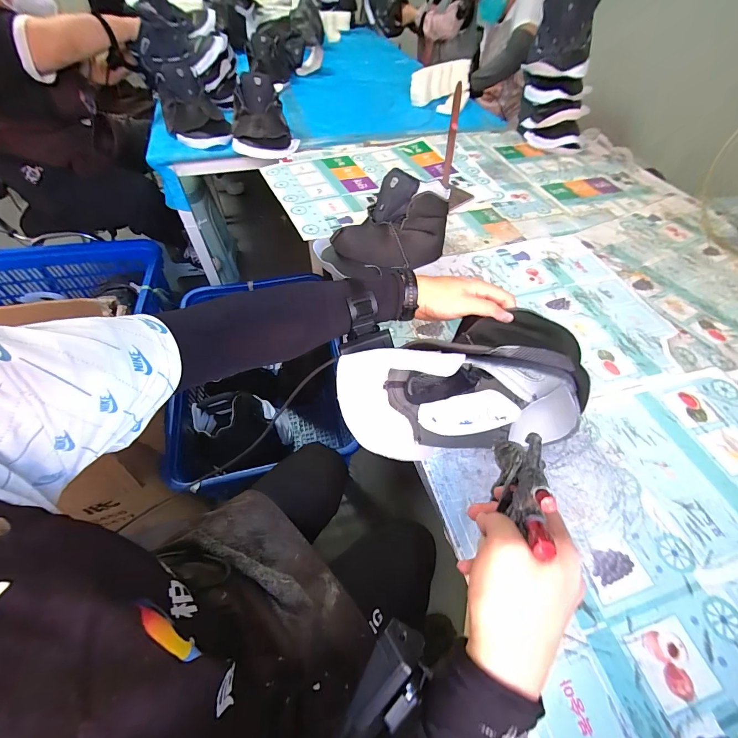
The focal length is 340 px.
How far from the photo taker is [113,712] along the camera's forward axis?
0.20 metres

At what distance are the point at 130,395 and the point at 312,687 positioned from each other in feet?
1.42

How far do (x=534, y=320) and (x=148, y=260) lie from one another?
4.669 ft

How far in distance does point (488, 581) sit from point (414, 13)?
289.0cm

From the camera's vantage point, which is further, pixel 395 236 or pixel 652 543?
pixel 395 236

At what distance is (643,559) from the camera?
0.39m

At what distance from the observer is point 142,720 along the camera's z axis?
0.21 metres

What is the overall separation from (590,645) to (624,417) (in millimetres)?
304

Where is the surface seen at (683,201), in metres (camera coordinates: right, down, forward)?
(0.852, -0.453, 0.918)

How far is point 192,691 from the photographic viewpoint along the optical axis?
0.25m

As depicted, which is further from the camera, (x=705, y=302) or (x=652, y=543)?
(x=705, y=302)

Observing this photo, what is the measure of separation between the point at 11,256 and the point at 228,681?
1.69m

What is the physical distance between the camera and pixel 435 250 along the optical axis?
0.69 m

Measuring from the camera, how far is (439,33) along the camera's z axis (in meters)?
2.03

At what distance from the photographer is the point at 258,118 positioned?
40.88 inches

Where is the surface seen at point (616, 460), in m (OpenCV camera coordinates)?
(0.337, 0.125, 0.461)

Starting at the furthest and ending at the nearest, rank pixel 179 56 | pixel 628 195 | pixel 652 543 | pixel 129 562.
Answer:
1. pixel 179 56
2. pixel 628 195
3. pixel 652 543
4. pixel 129 562

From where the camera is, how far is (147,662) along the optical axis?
9.04 inches

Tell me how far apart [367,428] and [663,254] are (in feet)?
2.75

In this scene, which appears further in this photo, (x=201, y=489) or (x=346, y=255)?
(x=201, y=489)

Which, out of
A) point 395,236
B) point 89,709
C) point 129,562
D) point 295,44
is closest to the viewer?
point 89,709

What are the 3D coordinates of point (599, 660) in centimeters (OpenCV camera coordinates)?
(22.6, 28.6, 33.2)

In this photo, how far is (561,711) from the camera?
0.31 meters
